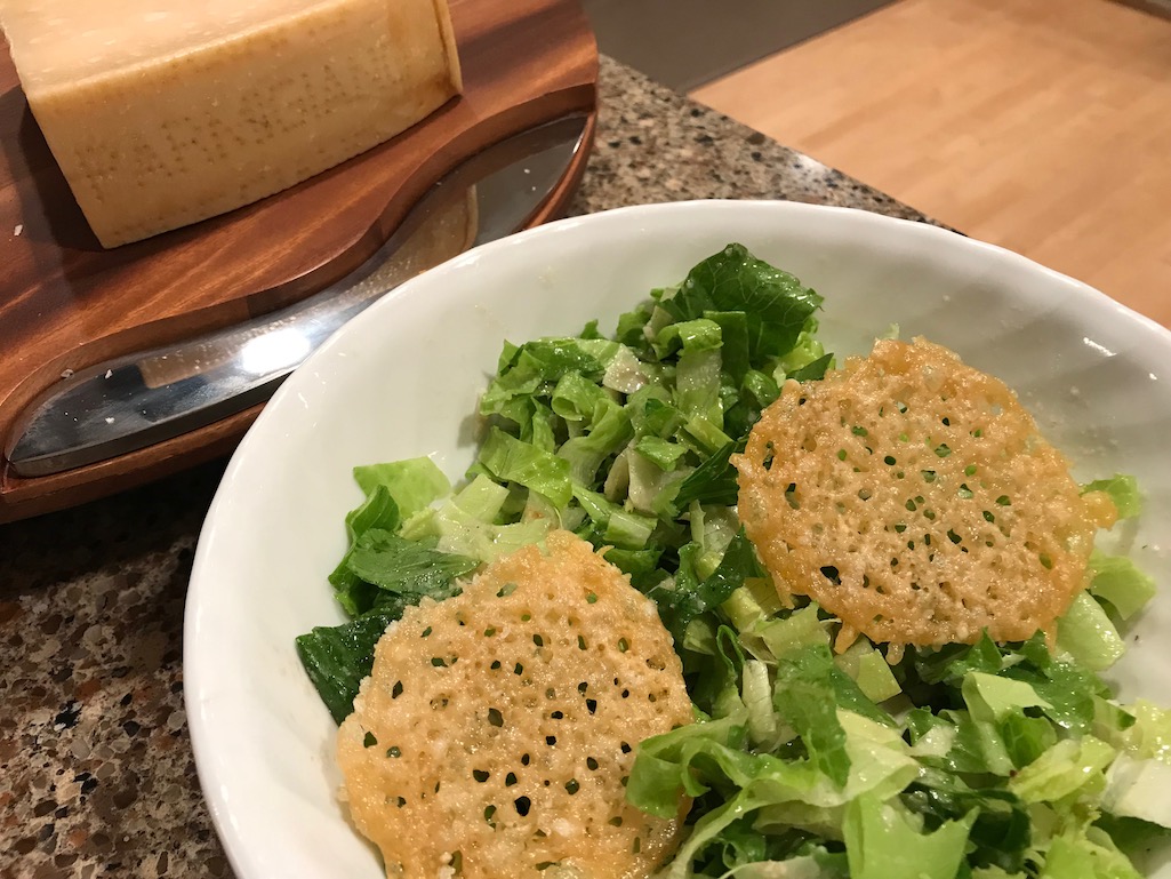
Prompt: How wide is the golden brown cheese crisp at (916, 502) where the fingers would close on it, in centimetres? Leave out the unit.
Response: 8.7

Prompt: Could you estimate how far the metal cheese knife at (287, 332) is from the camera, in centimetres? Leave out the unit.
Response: 36.9

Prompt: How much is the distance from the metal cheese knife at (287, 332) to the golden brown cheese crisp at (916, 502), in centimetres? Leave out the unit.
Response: 18.6

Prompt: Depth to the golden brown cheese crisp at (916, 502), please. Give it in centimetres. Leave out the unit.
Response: 30.2

